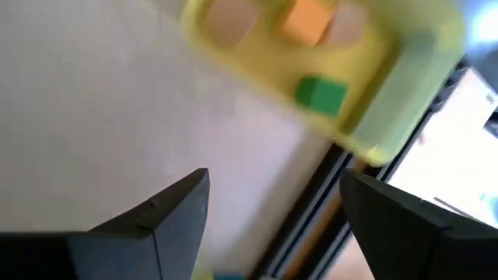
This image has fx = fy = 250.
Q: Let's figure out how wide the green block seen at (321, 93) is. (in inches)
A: approximately 1 in
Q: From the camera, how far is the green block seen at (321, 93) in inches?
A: approximately 8 in
